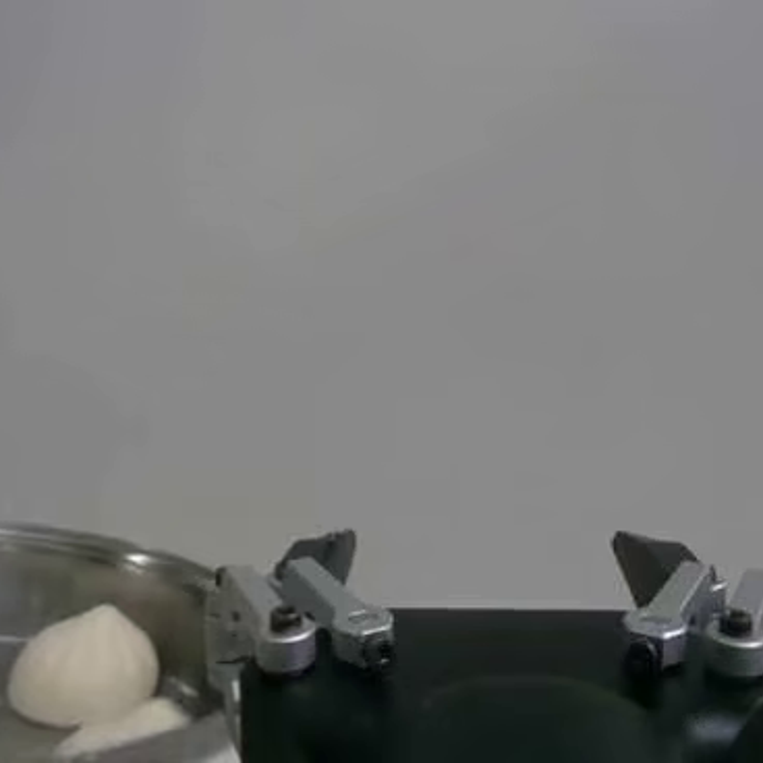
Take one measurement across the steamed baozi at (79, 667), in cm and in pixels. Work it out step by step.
Real size ≈ 6.0 cm
Edge pixels: (62, 623), (99, 719)
Apparent size = sqrt((99 - 62)^2 + (719 - 623)^2) = 103 px
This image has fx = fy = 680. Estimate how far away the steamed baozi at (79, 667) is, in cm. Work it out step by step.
Distance from the camera = focal length * real size / apparent size = 680 * 6.0 / 103 = 39.6 cm
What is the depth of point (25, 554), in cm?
43.9
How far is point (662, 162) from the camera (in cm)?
56.9
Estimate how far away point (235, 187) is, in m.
0.707
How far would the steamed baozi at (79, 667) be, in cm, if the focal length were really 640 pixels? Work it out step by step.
Distance from the camera = focal length * real size / apparent size = 640 * 6.0 / 103 = 37.3 cm
